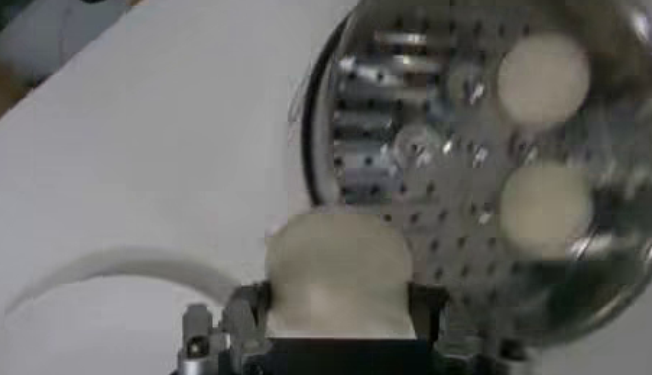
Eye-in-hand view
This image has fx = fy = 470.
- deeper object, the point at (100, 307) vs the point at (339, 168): the point at (100, 307)
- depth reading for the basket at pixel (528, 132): 0.41 metres
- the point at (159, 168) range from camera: 0.48 metres
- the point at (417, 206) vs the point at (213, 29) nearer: the point at (417, 206)
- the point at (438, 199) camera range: 0.39 metres
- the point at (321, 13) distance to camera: 0.53 metres
